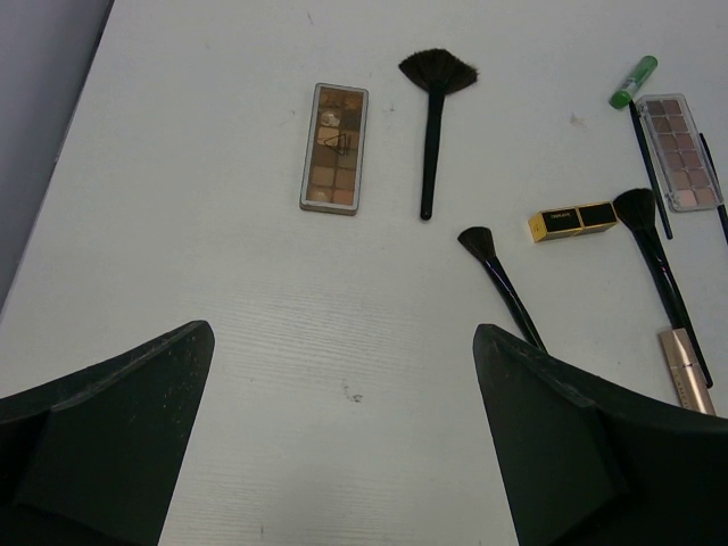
Query: If this photo were turned upside down, would the black fan-shaped bristle brush at (436, 71) show up to the right or left of the fan brush at (635, 204)? Answer in JSON.
Result: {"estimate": "right"}
Query: Should someone behind the camera, looking the same way, grab the fan brush at (635, 204) with their left or right hand if they want to reach across their body? Answer in JSON.
Result: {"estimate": "left"}
